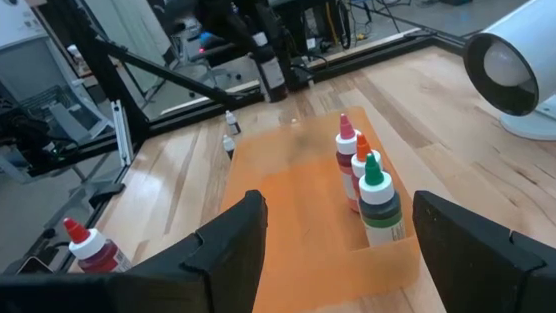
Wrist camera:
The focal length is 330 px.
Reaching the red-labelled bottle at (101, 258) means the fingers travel 21 cm left, 16 cm down and 16 cm forward.
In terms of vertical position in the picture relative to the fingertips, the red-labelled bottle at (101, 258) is further down.
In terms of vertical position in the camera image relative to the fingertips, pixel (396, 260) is further down.
